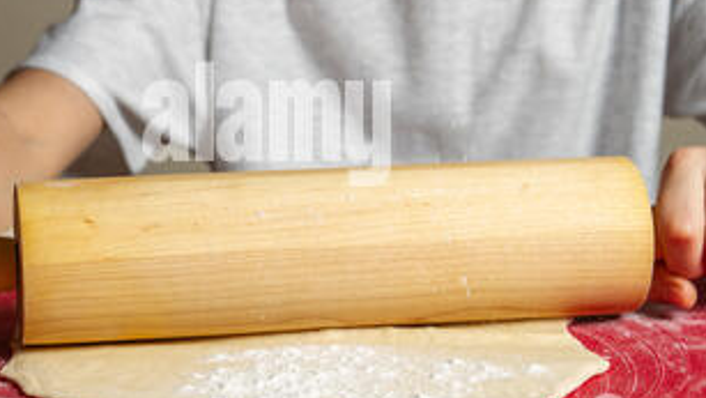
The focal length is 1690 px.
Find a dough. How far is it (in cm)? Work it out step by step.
Location: (323, 376)
Opposite edges: (1, 376), (603, 366)
Size in the image = √((603 − 1)² + (376 − 366)²) = 602 px
Physical size ≈ 26.5 cm
Distance = focal length × physical size / size in the image = 1690 × 26.5 / 602 = 74.4 cm
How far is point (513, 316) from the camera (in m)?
0.807
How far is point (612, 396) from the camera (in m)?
0.721
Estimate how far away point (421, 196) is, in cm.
79.6
